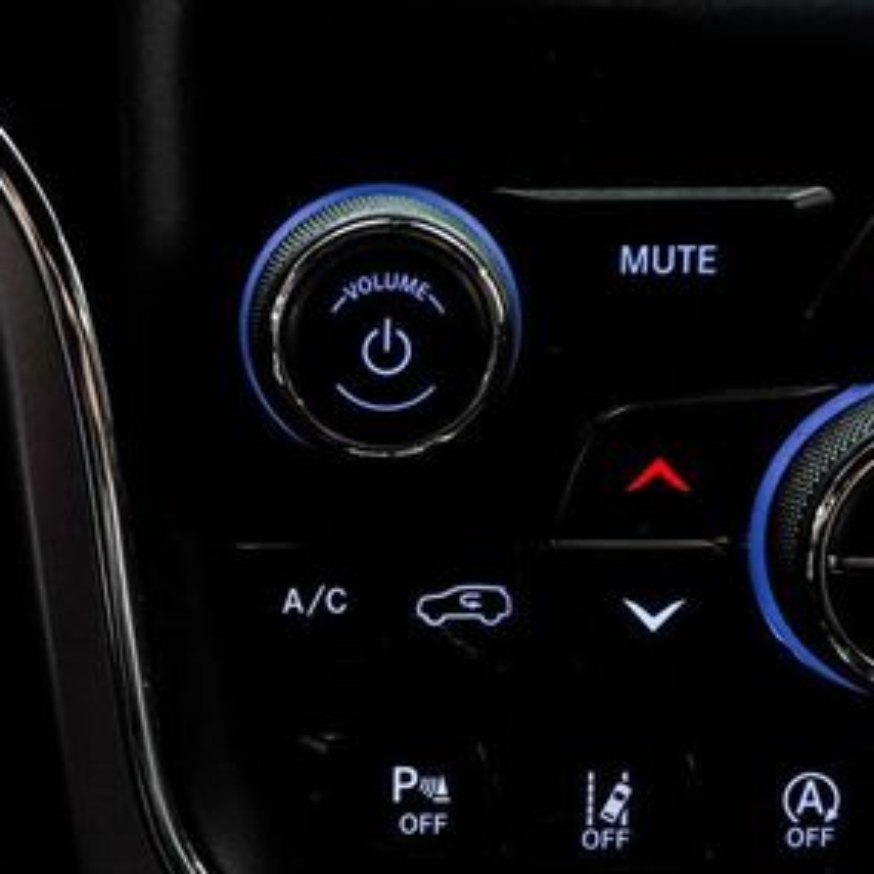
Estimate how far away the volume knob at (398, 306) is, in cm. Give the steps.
Edges: (240, 316), (521, 316)
Real size ≈ 3.9 cm
Size in the image = 521 − 240 = 281 px
Focal length ≈ 2290 px
Depth = focal length × real size ÷ size in the image = 2290 × 3.9 ÷ 281 = 31.8 cm
